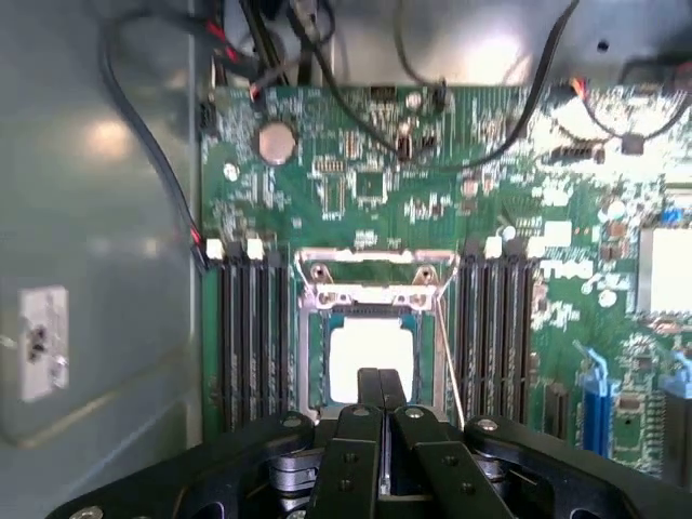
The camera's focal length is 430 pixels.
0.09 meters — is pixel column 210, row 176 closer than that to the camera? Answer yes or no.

No.

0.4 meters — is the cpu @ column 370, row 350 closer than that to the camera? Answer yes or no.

Yes.

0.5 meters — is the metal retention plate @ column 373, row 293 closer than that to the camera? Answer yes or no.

Yes.

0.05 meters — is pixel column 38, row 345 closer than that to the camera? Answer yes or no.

No.

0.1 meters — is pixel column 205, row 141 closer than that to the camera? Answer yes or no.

No.

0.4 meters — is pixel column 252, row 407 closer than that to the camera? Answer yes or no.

Yes.

